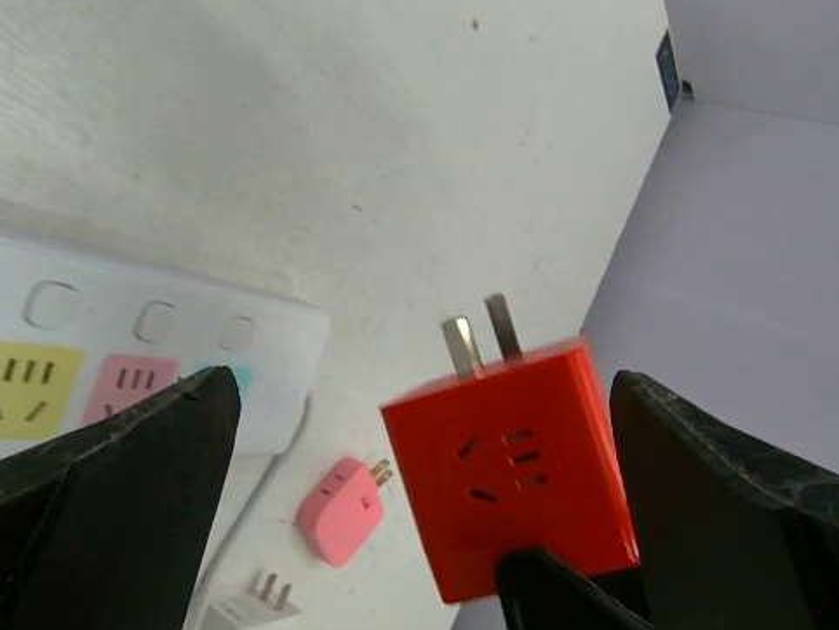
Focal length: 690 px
Input: Can you tell how far the pink plug near x=342, y=510 is from the camera? (Unit: centimeters) A rough figure will do. Don't use digits.
Output: forty-four centimetres
Input: need to line the fingers up with the pink plug near x=342, y=510, which way, left or right?
Output: left
Input: For alignment with the white power strip near x=32, y=338, would you move the gripper left or right?
Output: left
Input: how far ahead along the gripper direction is the white power strip near x=32, y=338
(Unit: centimeters) A rough figure will do. Don't use digits.
Output: five centimetres
